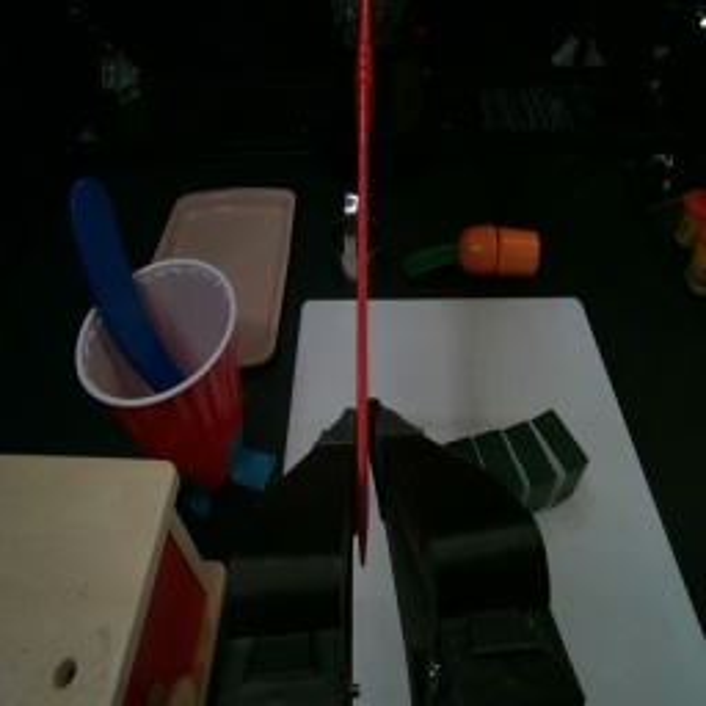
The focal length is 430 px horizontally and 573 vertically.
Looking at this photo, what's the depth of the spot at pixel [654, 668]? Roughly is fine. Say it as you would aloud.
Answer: twenty-five centimetres
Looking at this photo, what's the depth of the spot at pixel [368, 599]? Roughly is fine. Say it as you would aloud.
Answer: twenty-eight centimetres
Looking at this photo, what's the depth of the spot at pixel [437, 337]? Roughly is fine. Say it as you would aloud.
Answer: thirty-nine centimetres
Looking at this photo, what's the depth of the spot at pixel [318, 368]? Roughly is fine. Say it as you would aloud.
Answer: thirty-eight centimetres
